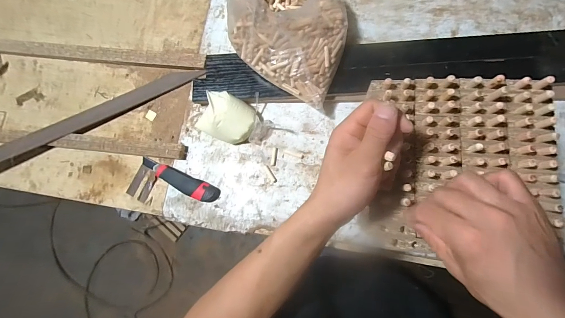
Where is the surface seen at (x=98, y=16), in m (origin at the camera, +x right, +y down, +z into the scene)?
(-0.450, -0.351, 0.732)

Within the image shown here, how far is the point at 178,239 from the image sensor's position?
1.47 m

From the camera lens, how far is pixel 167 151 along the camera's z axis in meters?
0.64

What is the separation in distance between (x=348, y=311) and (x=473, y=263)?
17.5 cm

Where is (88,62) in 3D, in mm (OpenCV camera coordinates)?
(-463, -233, 720)

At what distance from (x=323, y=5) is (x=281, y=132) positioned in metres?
0.28

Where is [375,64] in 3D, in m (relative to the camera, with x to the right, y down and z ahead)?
(0.192, -0.194, 0.582)

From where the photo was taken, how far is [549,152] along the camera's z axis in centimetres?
29.5

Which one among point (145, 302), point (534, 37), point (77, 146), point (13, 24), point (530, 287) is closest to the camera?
point (530, 287)

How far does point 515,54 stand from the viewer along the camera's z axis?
530 mm

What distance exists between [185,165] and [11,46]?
52.8 centimetres

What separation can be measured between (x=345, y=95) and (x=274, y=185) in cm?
23.8

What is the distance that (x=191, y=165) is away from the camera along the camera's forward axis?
65.0 cm

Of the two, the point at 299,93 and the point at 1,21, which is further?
the point at 1,21

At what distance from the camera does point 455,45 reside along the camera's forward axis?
535mm

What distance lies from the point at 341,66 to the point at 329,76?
5.4 cm

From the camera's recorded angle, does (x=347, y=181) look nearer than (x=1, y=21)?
Yes

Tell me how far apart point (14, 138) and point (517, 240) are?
36.41 inches

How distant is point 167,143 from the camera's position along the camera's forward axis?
0.65 m

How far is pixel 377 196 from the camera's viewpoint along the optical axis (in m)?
0.32

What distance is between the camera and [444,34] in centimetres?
59.7

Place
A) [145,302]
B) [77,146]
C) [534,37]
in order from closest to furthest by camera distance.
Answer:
[534,37] → [77,146] → [145,302]

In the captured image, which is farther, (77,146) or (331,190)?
(77,146)
